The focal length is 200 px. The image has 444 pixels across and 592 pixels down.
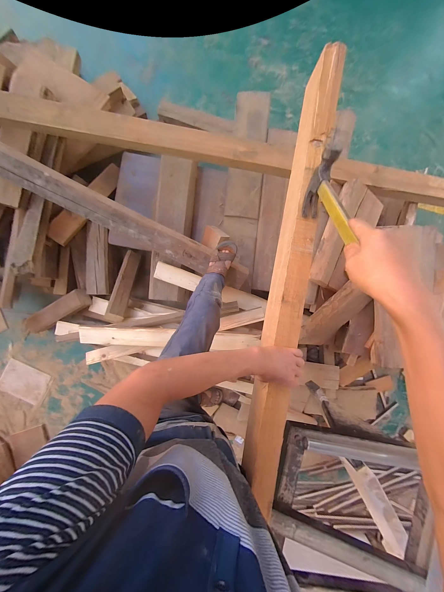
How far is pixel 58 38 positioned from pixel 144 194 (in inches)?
44.23

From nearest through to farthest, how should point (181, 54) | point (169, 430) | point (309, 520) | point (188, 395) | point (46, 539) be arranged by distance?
1. point (46, 539)
2. point (188, 395)
3. point (169, 430)
4. point (309, 520)
5. point (181, 54)

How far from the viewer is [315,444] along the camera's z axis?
0.603 meters

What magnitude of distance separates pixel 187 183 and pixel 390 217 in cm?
121.0

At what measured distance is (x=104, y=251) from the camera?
1185 millimetres

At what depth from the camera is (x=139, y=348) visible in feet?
3.629

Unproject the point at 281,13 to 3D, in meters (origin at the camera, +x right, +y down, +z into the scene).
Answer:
(0.400, -1.906, 1.428)

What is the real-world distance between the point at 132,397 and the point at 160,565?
6.05 inches

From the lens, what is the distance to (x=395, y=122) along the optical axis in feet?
5.131

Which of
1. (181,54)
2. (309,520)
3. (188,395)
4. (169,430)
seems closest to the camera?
(188,395)

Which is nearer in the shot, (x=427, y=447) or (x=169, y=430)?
(x=427, y=447)

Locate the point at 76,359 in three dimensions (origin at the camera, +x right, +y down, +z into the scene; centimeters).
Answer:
(-97.1, 42.9, 133.4)

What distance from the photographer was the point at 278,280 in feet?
1.821

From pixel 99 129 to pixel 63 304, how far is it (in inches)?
34.99

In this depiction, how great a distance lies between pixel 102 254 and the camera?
118.5 cm

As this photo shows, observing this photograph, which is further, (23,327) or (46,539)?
(23,327)

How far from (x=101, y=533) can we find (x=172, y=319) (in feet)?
2.865

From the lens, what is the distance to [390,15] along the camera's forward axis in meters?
1.579

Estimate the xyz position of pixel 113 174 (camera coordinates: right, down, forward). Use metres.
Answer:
(-0.675, -0.748, 1.282)

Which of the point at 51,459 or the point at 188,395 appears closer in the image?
the point at 51,459

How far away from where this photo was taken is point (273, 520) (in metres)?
0.590

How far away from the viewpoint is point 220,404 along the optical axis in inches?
53.01

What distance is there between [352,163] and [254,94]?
0.679 meters
